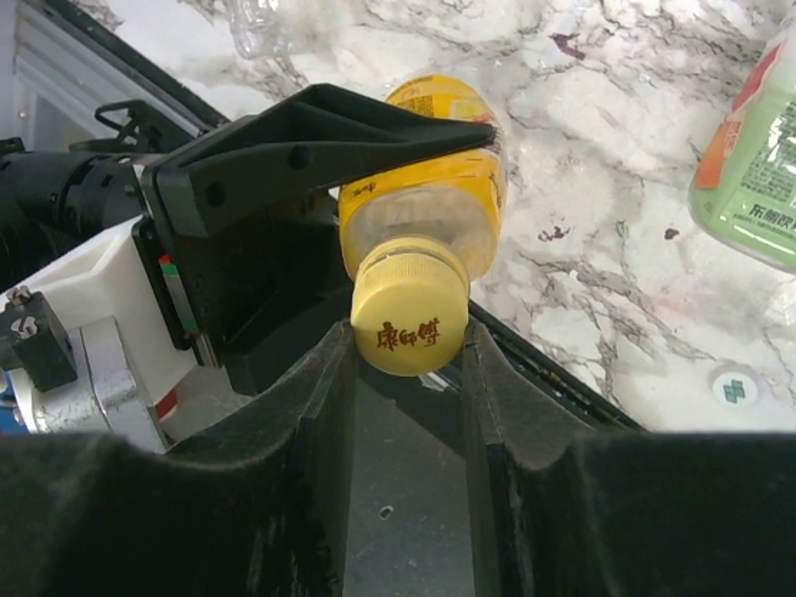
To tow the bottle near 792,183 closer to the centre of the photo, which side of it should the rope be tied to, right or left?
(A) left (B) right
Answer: A
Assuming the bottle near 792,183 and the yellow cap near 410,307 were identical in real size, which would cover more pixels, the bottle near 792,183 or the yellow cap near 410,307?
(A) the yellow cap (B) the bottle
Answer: A
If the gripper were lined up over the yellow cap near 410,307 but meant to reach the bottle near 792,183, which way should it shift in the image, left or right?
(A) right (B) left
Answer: A
